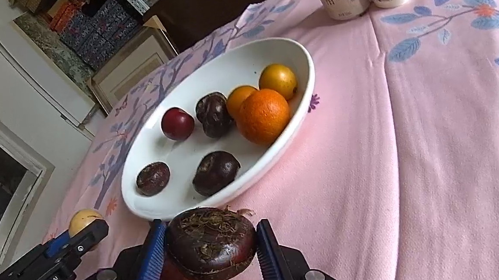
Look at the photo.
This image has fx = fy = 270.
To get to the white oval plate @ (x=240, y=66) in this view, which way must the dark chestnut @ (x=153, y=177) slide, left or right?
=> Right.
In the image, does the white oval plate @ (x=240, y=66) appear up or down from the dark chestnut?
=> Up.
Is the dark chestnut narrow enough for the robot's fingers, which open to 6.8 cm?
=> Yes.
